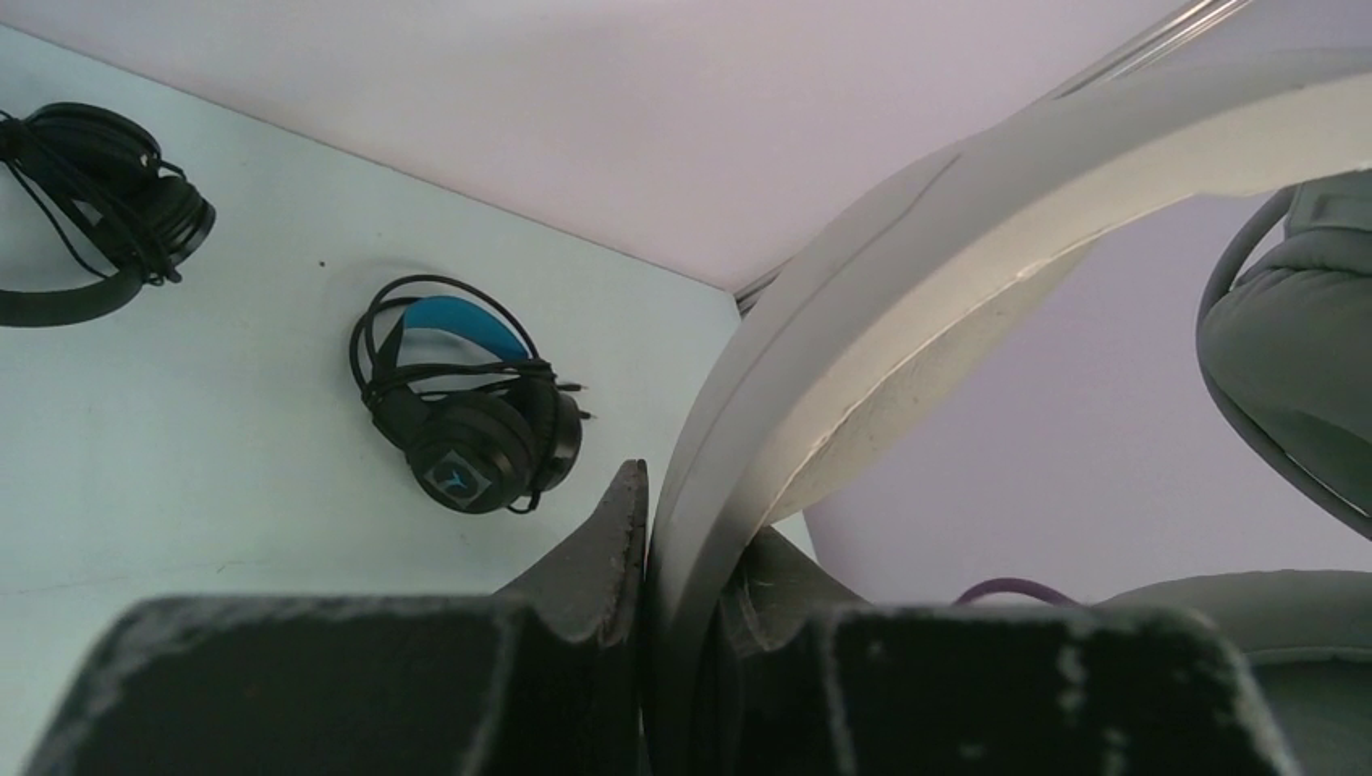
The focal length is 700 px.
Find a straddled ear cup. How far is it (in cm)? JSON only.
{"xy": [470, 453], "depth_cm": 52.8}
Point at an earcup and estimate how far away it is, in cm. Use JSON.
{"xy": [169, 202], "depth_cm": 45.0}
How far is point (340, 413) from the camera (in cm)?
55.0
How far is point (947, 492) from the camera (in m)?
0.924
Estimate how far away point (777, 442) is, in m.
0.080
